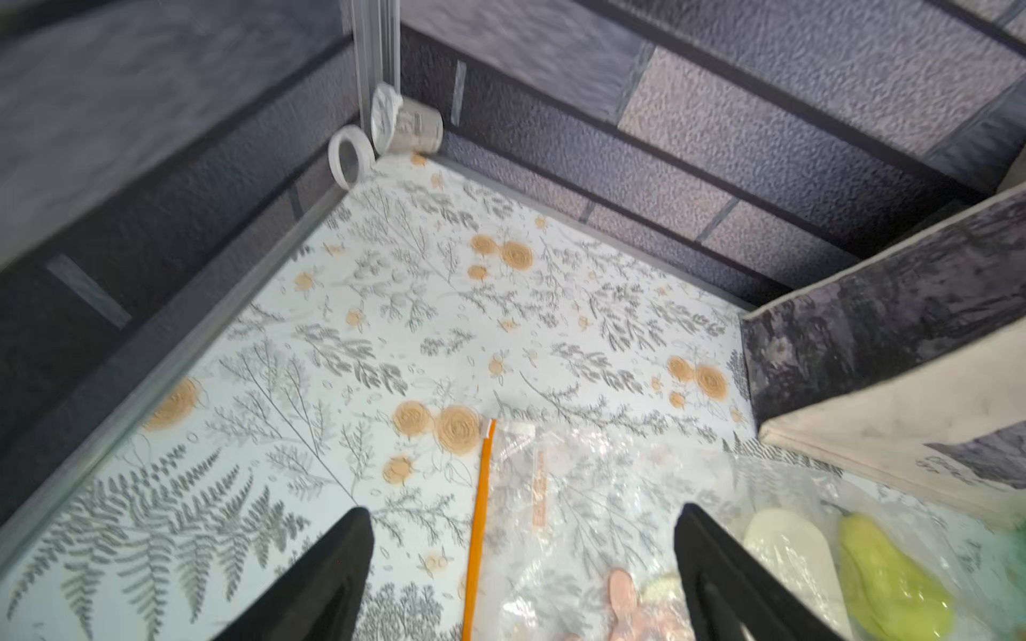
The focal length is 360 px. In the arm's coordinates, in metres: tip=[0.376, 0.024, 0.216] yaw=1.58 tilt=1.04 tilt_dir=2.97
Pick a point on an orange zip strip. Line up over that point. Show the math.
Orange zip strip: at (479, 500)
Where the gripper would land: (435, 540)
Offset right in the picture ≈ 0.031 m
Offset up in the picture ≈ 0.027 m
Picture right, in the arm's axes = (cos(yaw), sin(yaw)) = (cos(1.58), sin(1.58)) = (-0.009, 1.000)
Picture up, in the arm's axes = (-sin(yaw), cos(yaw)) = (-1.000, -0.009)
Move = offset right * picture right + offset up * picture up = 0.031 * (-0.009, 1.000) + 0.027 * (-1.000, -0.009) = (-0.027, 0.031) m
New position = tip + move = (0.376, 0.024) + (-0.027, 0.031) = (0.349, 0.055) m
Length of the move = sqrt((-0.027)^2 + 0.031^2) = 0.041 m
Lined up already (within 0.02 m)? 0.041 >= 0.02, so no
